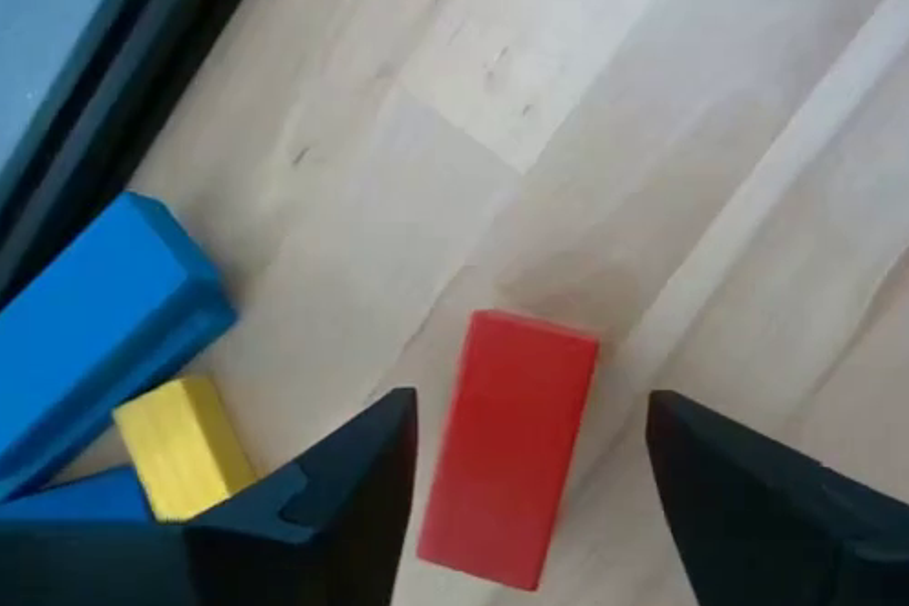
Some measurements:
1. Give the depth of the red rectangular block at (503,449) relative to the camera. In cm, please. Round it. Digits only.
13
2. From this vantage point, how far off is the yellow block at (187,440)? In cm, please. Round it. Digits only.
16
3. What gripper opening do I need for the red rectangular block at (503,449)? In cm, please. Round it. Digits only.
3
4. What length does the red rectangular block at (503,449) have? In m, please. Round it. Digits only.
0.06
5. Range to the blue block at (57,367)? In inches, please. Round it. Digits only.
6
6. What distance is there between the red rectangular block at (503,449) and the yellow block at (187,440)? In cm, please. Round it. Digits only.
9
